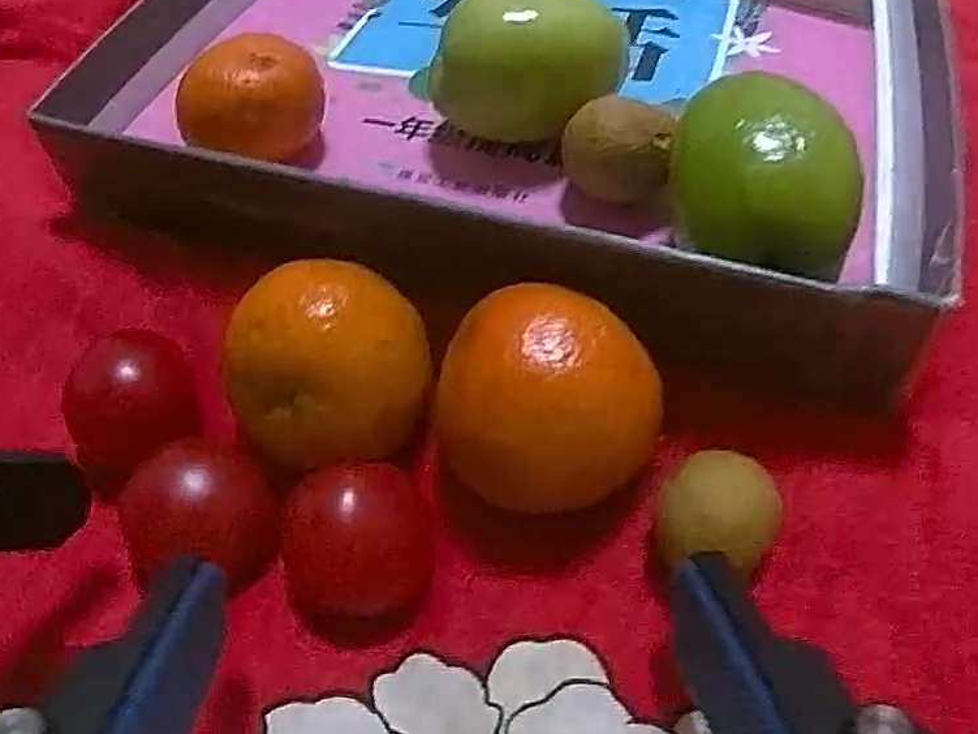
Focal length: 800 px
[request] Does nudging the smaller red tomato at (356, 528) on its left side, as the camera sees it, move it closer or farther, relative to the orange at (551, 399)?
[reply] Closer
[request] After rotating the frame by 180°, which direction from the orange at (551, 399), left or right, would you look to find the smaller red tomato at (356, 528)?
[reply] Right
